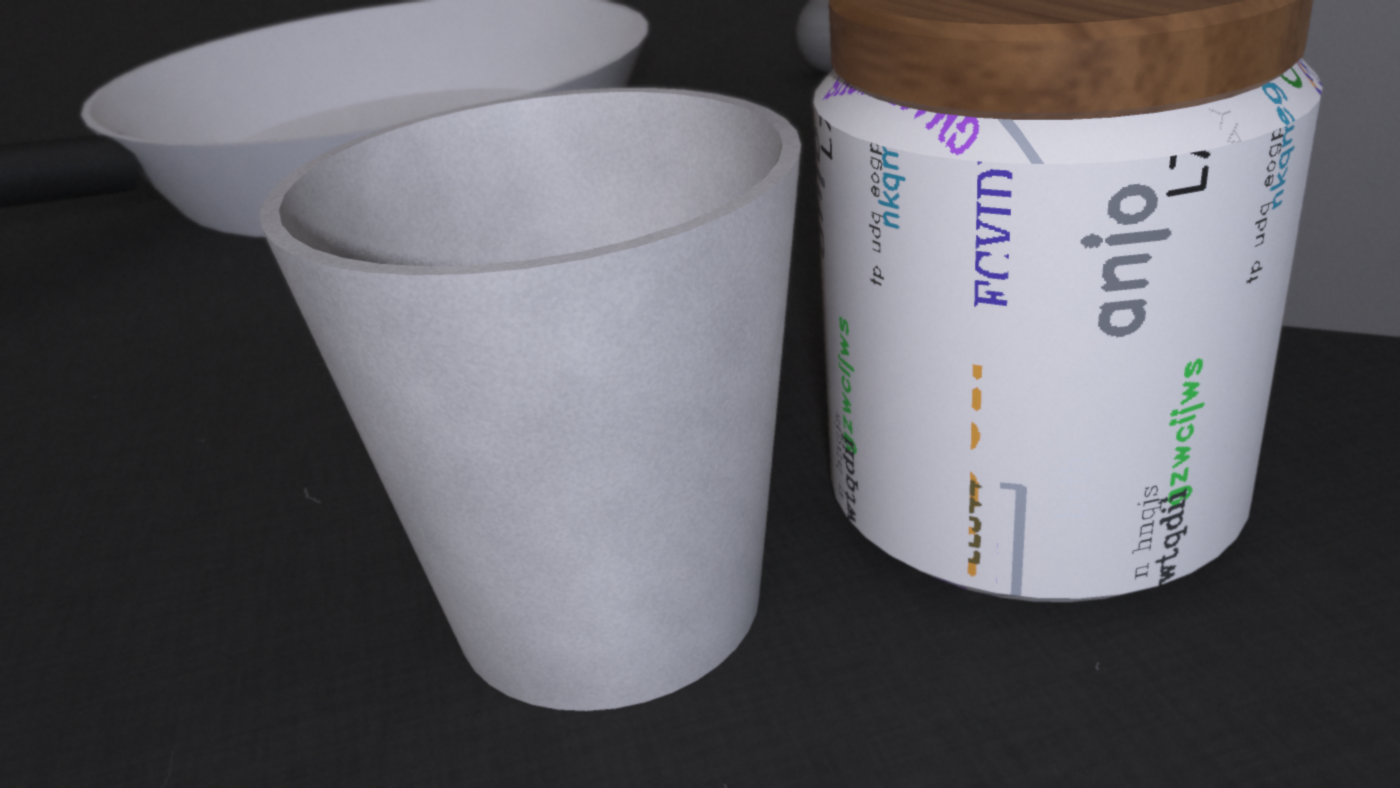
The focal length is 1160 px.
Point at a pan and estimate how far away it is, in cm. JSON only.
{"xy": [314, 97], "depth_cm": 59.5}
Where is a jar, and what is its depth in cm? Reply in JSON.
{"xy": [1057, 278], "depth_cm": 18.9}
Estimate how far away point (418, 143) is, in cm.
22.6
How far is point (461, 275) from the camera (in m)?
0.158
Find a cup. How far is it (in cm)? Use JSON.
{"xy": [563, 374], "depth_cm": 16.9}
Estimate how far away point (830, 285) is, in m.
0.228
